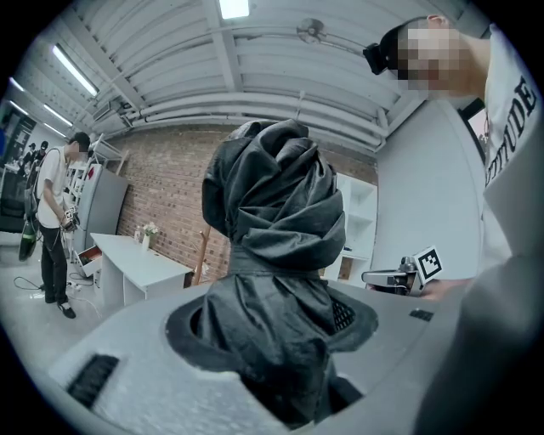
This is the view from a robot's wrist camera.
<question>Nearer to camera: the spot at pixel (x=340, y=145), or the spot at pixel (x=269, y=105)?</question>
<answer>the spot at pixel (x=269, y=105)</answer>
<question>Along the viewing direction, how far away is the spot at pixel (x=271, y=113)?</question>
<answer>around 1147 mm</answer>
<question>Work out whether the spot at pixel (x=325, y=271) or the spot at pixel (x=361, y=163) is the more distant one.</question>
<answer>the spot at pixel (x=361, y=163)</answer>
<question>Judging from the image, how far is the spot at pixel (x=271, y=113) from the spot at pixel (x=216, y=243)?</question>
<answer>around 1480 mm</answer>
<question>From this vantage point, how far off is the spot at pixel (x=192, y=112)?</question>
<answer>around 1173 mm</answer>
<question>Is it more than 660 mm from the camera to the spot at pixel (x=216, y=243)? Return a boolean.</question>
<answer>true</answer>
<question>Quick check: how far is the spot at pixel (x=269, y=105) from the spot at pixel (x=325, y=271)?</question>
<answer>around 1779 mm</answer>
